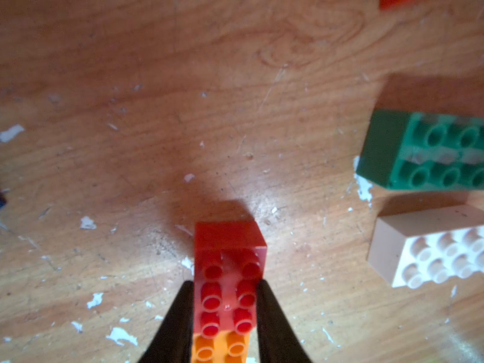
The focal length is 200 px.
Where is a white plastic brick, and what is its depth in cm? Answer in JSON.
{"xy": [434, 245], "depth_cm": 10.7}
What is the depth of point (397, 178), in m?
0.088
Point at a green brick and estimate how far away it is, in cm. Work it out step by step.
Position in the image: (424, 152)
Endpoints: (433, 190), (439, 114)
Span in pixels = sqrt((439 - 433)^2 + (190 - 114)^2) = 76 px
True span: about 3.2 cm
Depth = focal length * true span / span in pixels = 200 * 3.2 / 76 = 8.4 cm
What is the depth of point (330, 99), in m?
0.091
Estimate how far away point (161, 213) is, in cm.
9.6
